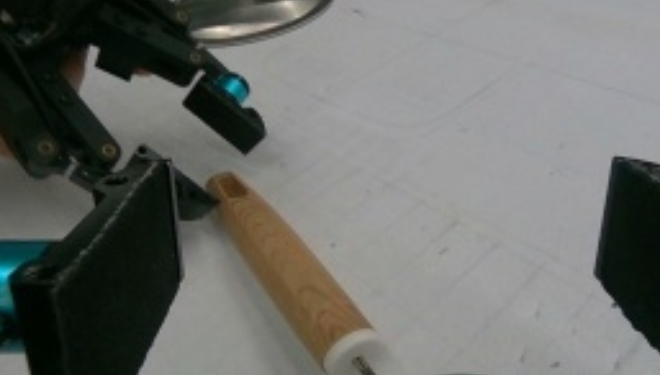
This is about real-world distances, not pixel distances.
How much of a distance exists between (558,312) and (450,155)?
0.318ft

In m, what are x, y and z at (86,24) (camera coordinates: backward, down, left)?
(-0.237, -0.070, 0.105)

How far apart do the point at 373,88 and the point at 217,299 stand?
16.3 cm

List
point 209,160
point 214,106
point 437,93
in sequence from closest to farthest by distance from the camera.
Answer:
1. point 214,106
2. point 209,160
3. point 437,93

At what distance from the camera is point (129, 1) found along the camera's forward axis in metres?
0.25

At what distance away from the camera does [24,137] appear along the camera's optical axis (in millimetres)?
200

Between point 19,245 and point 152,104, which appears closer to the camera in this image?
point 19,245

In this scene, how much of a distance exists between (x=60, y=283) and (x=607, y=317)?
177mm

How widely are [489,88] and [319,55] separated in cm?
11.8

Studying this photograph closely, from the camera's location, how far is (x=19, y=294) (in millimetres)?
64

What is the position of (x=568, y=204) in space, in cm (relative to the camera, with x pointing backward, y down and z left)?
(-23.0, 0.7, -9.9)

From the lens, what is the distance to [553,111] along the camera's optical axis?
0.28m

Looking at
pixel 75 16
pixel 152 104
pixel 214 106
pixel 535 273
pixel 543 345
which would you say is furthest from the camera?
pixel 152 104

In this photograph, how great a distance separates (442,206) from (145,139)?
0.17 meters

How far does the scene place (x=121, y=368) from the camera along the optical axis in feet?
0.26

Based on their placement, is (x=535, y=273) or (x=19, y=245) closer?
(x=19, y=245)

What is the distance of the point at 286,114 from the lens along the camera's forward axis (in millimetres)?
317

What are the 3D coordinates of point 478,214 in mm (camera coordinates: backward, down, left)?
(-233, 11, -62)

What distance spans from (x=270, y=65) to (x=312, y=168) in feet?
0.40

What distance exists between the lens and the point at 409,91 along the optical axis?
1.044ft

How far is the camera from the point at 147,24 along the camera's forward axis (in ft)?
0.82

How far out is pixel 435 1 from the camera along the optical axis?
415 millimetres

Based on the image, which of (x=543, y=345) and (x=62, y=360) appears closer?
(x=62, y=360)
